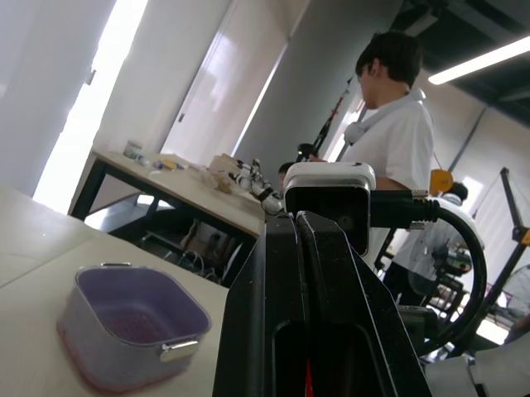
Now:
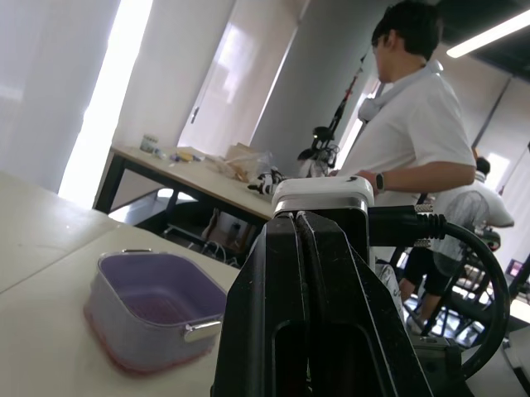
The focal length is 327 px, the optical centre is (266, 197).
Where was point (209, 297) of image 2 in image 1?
[187, 315]
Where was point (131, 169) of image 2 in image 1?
[112, 174]
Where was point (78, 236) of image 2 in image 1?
[54, 244]
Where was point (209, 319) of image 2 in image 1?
[186, 339]
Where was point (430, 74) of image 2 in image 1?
[412, 101]
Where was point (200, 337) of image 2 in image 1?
[176, 357]
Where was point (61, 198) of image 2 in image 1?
[37, 203]
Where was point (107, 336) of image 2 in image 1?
[80, 353]
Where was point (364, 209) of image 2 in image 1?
moved
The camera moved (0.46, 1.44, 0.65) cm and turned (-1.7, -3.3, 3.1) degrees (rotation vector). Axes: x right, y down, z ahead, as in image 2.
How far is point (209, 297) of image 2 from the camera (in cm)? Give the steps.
In image 1: (187, 315)
Lens distortion: small
With the camera's turn undone = (187, 315) rotated by (1.7, 3.3, -3.1) degrees = (213, 306)
Disparity in y = 306 - 297 = 9 px, too small to triangulate
Depth by eye ≈ 45.5 cm
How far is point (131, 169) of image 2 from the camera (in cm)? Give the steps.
In image 1: (112, 174)
Lens distortion: small
With the camera's turn undone = (112, 174) rotated by (1.7, 3.3, -3.1) degrees = (133, 173)
Disparity in y = 173 - 169 = 4 px, too small to triangulate
Depth by eye ≈ 133.8 cm
